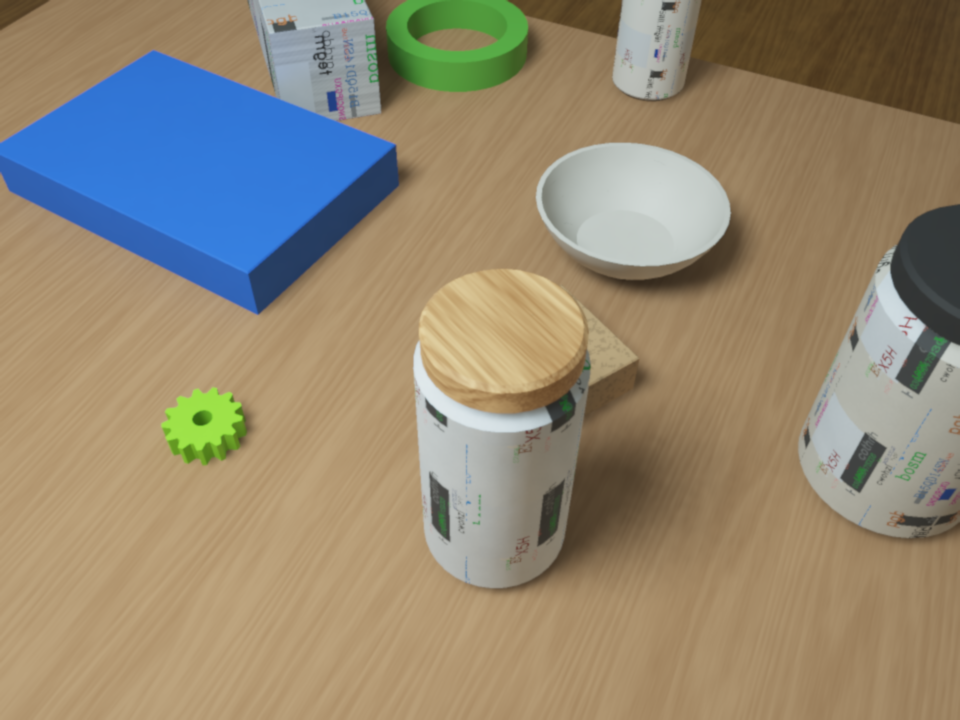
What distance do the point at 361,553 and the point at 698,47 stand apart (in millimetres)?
1749

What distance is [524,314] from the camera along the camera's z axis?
0.321 m

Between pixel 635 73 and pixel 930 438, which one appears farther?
pixel 635 73

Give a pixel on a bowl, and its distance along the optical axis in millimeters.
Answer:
[632, 209], 572 millimeters

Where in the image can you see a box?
(202, 176)

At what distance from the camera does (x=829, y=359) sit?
0.497 meters

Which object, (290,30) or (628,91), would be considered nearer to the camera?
(290,30)

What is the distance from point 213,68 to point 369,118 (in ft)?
0.453

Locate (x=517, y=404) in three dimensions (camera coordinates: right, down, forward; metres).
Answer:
(0.013, 0.015, 0.305)

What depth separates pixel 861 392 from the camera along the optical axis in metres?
0.381

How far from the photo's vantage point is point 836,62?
1.876 m

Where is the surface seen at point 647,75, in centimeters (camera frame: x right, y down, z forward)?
(11.9, -20.2, 64.2)

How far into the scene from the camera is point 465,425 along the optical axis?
314 mm

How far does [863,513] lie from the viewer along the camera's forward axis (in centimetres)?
41.4

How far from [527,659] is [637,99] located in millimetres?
433

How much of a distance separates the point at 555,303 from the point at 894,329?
0.449 ft

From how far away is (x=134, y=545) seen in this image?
16.38 inches

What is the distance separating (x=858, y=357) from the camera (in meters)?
0.379

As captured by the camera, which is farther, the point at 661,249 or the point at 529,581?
the point at 661,249
